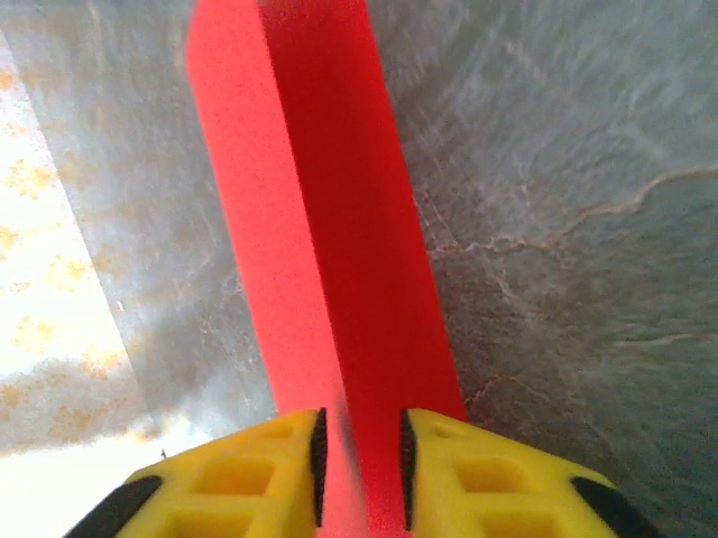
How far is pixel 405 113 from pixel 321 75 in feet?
0.062

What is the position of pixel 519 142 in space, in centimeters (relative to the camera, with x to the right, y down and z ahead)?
(2.5, -2.0, 7.0)

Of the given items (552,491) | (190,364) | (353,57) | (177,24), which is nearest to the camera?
(552,491)

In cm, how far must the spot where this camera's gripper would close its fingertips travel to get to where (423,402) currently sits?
1.4

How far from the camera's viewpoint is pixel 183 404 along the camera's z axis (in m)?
0.388

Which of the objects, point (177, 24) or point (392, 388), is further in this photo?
point (177, 24)

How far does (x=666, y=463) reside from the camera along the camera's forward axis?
2.65 inches

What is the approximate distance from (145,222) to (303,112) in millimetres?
232

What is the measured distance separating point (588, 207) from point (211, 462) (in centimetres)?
7.0

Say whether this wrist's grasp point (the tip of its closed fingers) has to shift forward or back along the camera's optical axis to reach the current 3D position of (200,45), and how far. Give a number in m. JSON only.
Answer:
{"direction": "forward", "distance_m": 0.041}

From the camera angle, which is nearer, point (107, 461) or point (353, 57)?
point (353, 57)

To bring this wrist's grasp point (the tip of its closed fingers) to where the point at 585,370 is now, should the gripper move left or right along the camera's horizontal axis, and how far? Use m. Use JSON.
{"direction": "right", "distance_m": 0.037}

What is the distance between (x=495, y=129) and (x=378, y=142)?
0.026 metres

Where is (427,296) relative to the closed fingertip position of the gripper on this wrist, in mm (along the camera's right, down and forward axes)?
(14, -28, 2)

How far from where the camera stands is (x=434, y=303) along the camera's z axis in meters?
0.095

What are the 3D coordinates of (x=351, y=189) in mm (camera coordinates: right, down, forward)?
(-2, -16, 91)

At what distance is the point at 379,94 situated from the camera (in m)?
0.088

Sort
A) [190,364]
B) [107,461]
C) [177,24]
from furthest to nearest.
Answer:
[107,461] > [190,364] > [177,24]

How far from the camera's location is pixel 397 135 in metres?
0.089

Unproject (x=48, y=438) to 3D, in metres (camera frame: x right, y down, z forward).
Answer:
(-0.463, 0.255, 0.638)

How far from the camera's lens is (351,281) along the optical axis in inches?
3.68

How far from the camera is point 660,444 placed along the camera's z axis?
6.7 centimetres

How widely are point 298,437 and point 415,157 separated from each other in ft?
0.187

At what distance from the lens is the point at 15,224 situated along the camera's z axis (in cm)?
62.0

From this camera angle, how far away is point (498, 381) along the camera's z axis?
0.292 ft

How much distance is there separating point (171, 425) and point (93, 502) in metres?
0.312

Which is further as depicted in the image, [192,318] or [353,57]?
[192,318]
